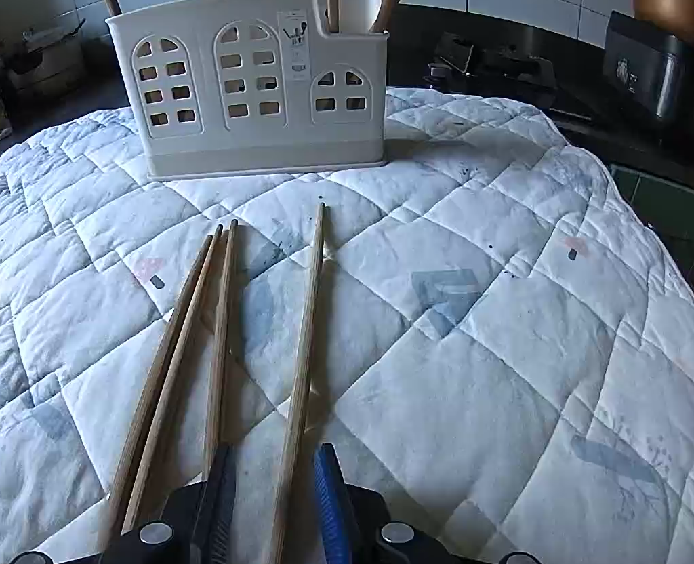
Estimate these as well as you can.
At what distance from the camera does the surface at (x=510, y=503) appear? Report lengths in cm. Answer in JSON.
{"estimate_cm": 13.3}
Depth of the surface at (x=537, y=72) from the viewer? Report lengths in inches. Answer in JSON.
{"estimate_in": 27.9}
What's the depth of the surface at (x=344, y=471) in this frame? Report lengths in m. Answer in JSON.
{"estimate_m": 0.142}
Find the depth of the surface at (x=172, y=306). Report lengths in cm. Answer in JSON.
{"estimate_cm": 20.3}
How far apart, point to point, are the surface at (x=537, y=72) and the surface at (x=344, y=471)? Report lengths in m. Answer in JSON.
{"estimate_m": 0.854}
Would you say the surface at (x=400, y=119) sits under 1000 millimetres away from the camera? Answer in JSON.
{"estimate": true}
